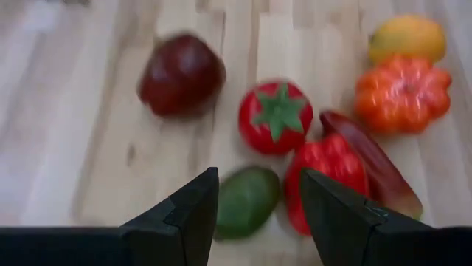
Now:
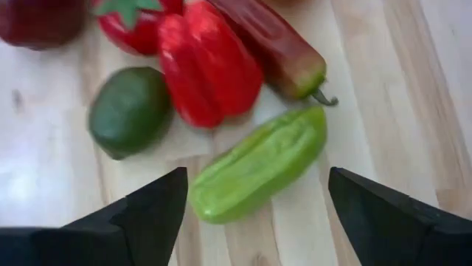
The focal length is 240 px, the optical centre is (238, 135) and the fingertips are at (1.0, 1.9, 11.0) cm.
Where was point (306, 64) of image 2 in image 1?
[408, 204]
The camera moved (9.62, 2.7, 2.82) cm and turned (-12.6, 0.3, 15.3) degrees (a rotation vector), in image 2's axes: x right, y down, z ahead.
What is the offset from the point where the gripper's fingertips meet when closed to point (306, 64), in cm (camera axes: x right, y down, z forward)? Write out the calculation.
In image 1: (408, 204)
Lens distortion: small
Corrected for the turn = (408, 204) rotated by (12.6, -0.3, -15.3) degrees = (408, 104)
Shift in x = 408 - 306 = 102 px
Pixels from centre = 408 - 238 = 170 px
Depth = (focal length * move right - pixels from centre * move ahead) / shift = (240 * 9.62 - 170 * 2.82) / 102 = (2308.8 - 479.4) / 102 = 1829.4 / 102 = 17.9 cm
Right of the camera = (x - centre x) * depth / focal length = (306 - 238) * 17.9 / 240 = 5.1 cm
Down from the camera = (y - centre y) * depth / focal length = (64 - 135) * 17.9 / 240 = -5.3 cm
Offset = (right, down, depth) - fingertips = (5.1, -5.3, 17.9) - (1.0, 1.9, 11.0) = (4.1, -7.2, 6.9) cm
Between the fingers? no
